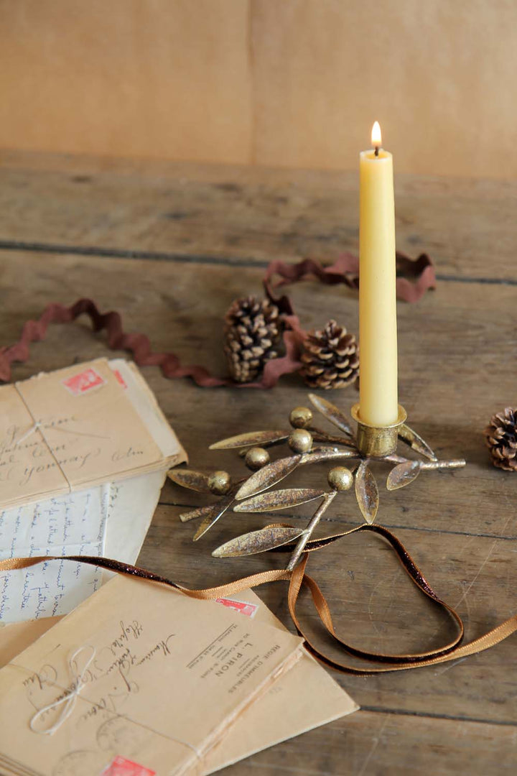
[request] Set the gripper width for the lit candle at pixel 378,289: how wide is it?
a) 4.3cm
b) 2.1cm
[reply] b
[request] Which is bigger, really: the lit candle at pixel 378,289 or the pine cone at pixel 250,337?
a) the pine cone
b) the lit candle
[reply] b
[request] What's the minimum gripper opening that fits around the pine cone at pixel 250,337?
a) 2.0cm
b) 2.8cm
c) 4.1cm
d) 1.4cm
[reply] c
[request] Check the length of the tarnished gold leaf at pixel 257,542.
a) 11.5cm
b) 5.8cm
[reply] b
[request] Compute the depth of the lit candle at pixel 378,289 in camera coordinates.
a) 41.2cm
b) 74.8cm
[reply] b
